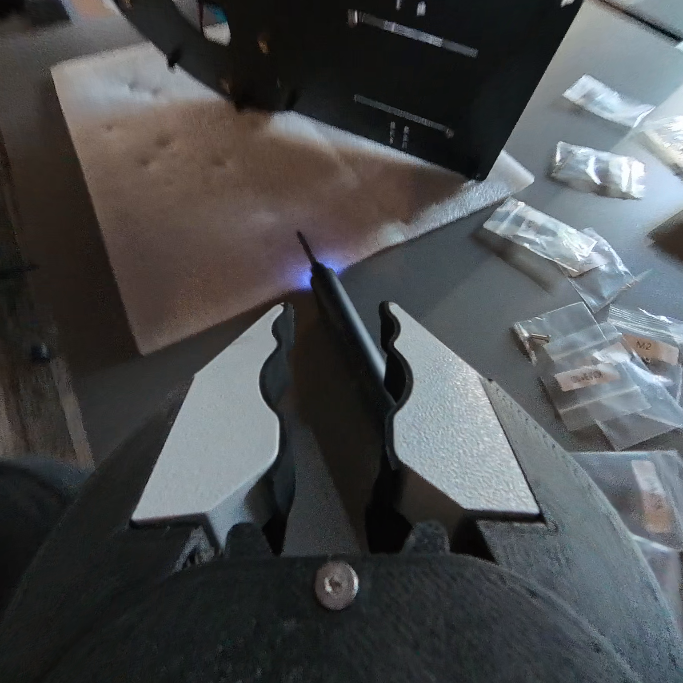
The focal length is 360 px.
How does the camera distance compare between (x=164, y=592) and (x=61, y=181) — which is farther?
(x=61, y=181)

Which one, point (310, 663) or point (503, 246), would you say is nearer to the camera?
point (310, 663)

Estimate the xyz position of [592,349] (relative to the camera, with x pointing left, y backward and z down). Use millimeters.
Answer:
(-138, -197, 4)

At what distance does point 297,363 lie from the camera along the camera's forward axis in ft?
0.643

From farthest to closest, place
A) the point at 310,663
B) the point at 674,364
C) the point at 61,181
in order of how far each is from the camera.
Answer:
the point at 61,181 > the point at 674,364 > the point at 310,663

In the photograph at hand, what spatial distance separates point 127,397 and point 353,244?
0.512ft

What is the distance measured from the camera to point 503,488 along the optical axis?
0.067 meters

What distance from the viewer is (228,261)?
0.224 metres

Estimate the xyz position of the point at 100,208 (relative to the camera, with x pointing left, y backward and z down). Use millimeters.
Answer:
(165, -244, -92)

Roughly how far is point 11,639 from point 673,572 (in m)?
0.218

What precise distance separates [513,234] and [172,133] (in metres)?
0.265

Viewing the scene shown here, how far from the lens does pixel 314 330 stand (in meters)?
0.205

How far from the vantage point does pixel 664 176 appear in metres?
0.261

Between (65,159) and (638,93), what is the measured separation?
474 mm

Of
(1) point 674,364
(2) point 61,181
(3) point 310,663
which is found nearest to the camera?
(3) point 310,663

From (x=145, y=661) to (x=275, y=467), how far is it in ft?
0.108

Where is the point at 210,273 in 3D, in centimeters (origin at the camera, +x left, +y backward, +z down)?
(8.0, -22.0, -4.2)

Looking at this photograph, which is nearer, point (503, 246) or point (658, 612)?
point (658, 612)

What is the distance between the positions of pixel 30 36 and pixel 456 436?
1.750 ft

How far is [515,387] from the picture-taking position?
190 millimetres

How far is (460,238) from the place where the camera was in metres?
0.236

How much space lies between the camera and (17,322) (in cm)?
139.9

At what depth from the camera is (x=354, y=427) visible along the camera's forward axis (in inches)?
7.12
